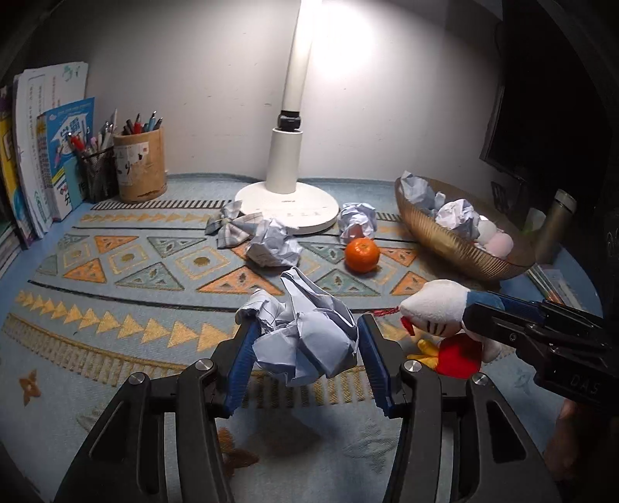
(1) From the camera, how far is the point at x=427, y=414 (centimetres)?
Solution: 5.1 centimetres
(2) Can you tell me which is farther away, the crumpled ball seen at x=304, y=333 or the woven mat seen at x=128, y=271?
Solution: the woven mat
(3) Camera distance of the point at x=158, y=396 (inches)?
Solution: 2.4 inches
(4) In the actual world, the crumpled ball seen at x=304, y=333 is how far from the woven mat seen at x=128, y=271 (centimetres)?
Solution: 22.7 centimetres
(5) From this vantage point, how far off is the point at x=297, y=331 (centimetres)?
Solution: 10.2 centimetres
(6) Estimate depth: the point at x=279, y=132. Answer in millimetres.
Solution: 308 millimetres
